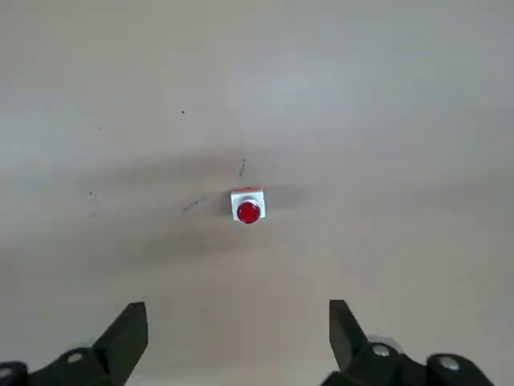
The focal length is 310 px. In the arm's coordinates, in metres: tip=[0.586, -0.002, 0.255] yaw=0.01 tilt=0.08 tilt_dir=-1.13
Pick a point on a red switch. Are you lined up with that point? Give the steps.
Red switch: at (248, 211)
Spot straight below the gripper: (245, 216)
Offset right in the image: about 0.003 m
Offset up in the image: about 0.005 m
Image right, in the arm's axes = (cos(yaw), sin(yaw)) = (cos(0.01), sin(0.01)) = (1.000, 0.010)
Image up, in the arm's axes = (-sin(yaw), cos(yaw)) = (-0.010, 1.000)
Move = offset right * image right + offset up * image up = 0.003 * (1.000, 0.010) + 0.005 * (-0.010, 1.000) = (0.003, 0.005) m
Target = tip + move = (0.586, -0.002) + (0.003, 0.005) = (0.589, 0.003) m
Distance to move = sqrt(0.003^2 + 0.005^2) = 0.006 m
Lined up (within 0.02 m)? 0.006 < 0.02, so yes
